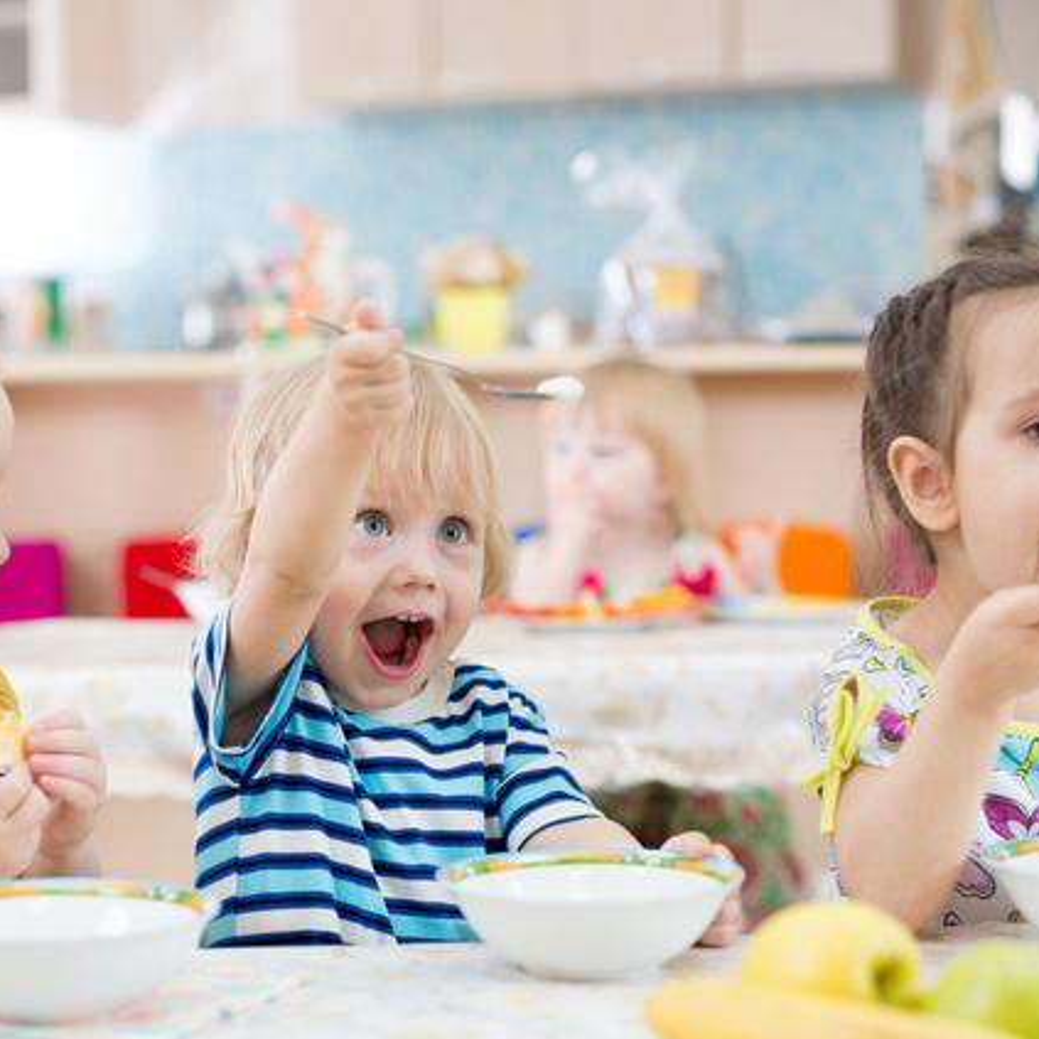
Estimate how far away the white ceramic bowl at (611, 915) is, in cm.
77.7
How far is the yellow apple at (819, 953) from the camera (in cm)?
62.6
